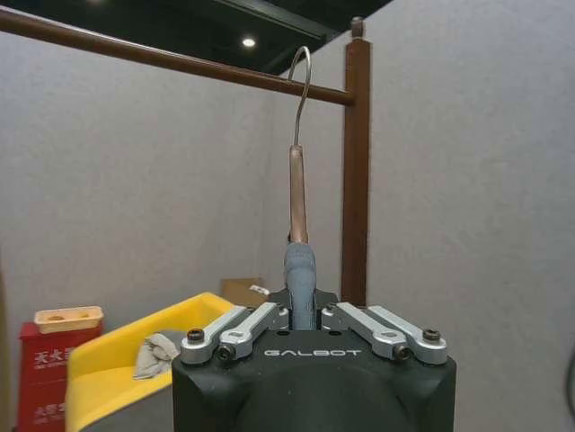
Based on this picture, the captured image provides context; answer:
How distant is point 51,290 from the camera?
1.381 metres

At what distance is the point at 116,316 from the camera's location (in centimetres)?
151.2

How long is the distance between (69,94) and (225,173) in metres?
0.707

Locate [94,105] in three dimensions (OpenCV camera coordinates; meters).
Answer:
(-0.773, -0.461, 1.430)

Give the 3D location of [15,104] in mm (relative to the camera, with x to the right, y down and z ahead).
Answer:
(-1000, -424, 1304)

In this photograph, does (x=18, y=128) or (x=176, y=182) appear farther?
(x=176, y=182)

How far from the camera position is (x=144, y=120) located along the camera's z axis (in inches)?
59.94

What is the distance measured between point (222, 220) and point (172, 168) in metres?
0.333

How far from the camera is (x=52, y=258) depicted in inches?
54.37

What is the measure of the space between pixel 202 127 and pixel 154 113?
212 mm

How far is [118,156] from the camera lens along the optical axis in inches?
58.33

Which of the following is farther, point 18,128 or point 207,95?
point 207,95

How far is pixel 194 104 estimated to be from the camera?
1.615 metres

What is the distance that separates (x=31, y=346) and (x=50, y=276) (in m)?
0.265

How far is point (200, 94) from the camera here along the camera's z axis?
1.618 m

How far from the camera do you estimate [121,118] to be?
147.6 centimetres

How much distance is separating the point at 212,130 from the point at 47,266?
887mm

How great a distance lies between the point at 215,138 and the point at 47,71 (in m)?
0.691

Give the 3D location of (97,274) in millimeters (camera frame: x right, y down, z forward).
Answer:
(-777, 236, 1462)

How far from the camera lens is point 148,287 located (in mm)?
1566
